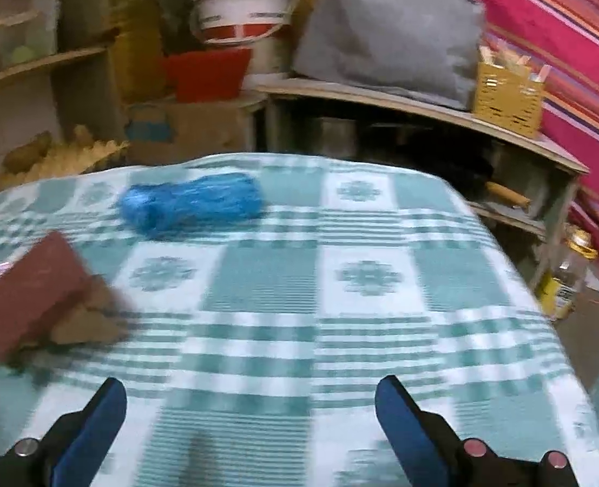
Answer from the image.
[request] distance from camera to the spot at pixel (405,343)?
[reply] It's 0.198 metres away.
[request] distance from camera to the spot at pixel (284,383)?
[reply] It's 0.170 metres away.
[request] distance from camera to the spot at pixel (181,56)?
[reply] It's 0.663 metres away.
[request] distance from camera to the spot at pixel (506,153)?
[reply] It's 0.731 metres away.
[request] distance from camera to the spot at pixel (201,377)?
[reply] It's 0.168 metres away.
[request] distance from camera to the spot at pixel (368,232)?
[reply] It's 0.307 metres away.
